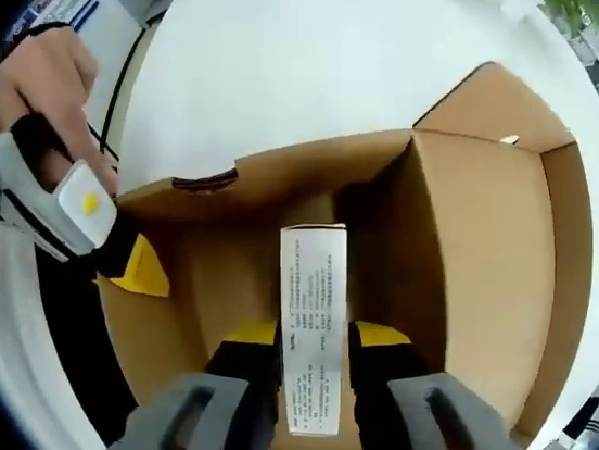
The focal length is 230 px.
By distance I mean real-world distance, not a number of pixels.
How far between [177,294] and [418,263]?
16.1 centimetres

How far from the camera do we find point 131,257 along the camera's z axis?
0.091 m

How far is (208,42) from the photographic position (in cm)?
19.1

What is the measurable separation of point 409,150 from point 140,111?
27.3cm

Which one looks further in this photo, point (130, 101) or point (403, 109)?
point (130, 101)

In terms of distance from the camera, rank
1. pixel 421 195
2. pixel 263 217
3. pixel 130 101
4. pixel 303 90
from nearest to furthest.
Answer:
pixel 421 195 → pixel 263 217 → pixel 303 90 → pixel 130 101

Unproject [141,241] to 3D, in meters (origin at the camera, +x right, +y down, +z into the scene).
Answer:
(-0.084, 0.009, 0.100)

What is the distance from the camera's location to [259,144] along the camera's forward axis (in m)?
0.171

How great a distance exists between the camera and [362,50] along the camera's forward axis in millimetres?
171

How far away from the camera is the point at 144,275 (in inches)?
4.04

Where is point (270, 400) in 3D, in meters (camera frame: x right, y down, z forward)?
(-0.011, 0.061, 0.062)

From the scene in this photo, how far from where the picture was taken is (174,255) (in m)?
0.157

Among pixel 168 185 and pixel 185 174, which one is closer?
pixel 168 185

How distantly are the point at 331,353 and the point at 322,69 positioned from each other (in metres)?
0.215

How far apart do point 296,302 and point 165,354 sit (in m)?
0.110

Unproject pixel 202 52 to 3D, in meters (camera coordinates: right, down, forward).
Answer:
(-0.114, -0.196, 0.190)

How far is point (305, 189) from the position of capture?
4.15 inches

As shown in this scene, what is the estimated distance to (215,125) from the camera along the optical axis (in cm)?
17.7

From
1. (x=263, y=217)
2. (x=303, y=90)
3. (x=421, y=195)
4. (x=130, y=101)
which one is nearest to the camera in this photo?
(x=421, y=195)

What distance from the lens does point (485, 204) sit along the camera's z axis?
7.1 cm

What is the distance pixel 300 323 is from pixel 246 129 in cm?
15.2

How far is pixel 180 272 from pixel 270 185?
4.67 inches
